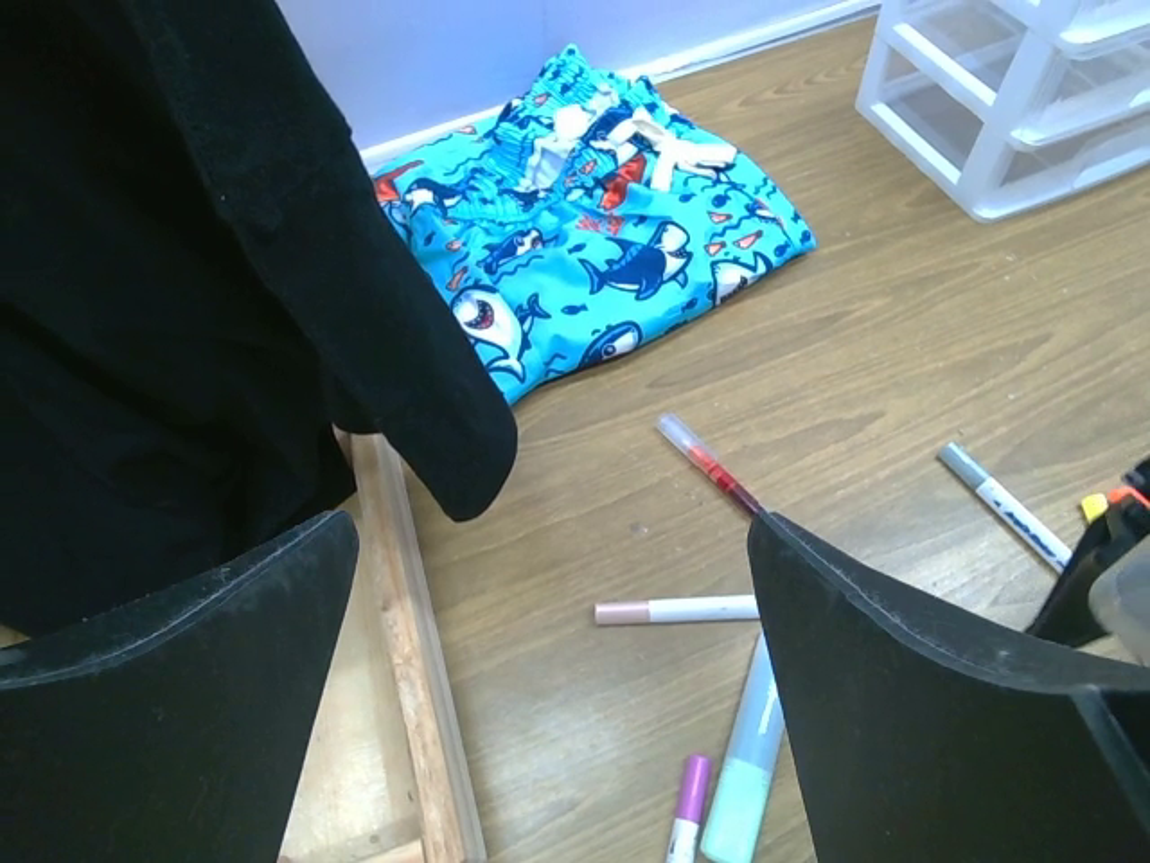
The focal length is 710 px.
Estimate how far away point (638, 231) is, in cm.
49.5
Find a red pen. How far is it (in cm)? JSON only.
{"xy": [676, 432], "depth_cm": 44.8}
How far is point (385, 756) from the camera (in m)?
0.37
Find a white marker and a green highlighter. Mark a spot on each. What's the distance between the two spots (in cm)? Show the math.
White marker: pixel (1052, 549), depth ≈ 38.8 cm
Green highlighter: pixel (757, 736), depth ≈ 34.7 cm
Offset in the image plane ≈ 19.5 cm
Depth offset = 38.8 − 34.7 = 4.1 cm
Straight-line distance = √(offset in the image plane² + depth offset²) = √(19.5² + 4.1²) = 19.9 cm
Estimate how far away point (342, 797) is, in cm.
36.1
